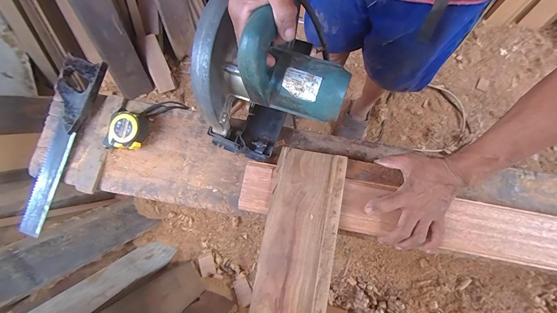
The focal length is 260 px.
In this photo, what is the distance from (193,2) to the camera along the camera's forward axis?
1.108m

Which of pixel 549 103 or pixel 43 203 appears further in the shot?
pixel 43 203

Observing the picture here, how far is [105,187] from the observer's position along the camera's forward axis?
49.0cm

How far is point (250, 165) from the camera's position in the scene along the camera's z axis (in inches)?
18.42

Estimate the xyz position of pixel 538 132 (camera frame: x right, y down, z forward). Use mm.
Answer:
(316, -30, 317)

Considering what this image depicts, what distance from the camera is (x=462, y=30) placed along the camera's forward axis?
557 mm

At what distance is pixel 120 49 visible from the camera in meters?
0.949

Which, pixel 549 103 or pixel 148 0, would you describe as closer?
pixel 549 103

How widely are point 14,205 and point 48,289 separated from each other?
230 millimetres

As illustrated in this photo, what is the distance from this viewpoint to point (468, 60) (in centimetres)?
119.6

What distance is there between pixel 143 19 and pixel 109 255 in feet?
2.868

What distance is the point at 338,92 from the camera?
0.361 m

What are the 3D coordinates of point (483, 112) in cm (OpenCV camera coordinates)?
(89.8, -19.1, 114.5)

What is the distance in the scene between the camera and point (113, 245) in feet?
2.549

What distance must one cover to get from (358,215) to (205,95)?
0.312 m

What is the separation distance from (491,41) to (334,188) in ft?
4.351

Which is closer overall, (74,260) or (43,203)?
(43,203)

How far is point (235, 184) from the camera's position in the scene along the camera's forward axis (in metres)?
0.493

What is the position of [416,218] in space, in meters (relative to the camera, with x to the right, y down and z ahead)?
(0.218, 0.098, 0.413)

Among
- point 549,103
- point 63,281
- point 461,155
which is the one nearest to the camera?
point 549,103

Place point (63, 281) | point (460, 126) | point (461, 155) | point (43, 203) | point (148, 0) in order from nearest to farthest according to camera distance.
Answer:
point (461, 155) → point (43, 203) → point (63, 281) → point (148, 0) → point (460, 126)

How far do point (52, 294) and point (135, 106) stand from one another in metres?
0.521

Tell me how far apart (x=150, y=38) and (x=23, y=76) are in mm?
480
